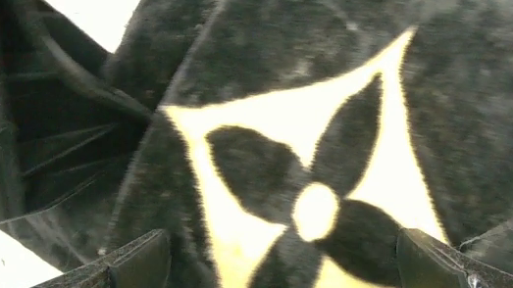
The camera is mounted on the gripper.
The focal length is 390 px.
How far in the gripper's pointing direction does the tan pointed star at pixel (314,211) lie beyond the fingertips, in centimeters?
approx. 1.4 centimeters

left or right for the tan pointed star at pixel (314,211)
right

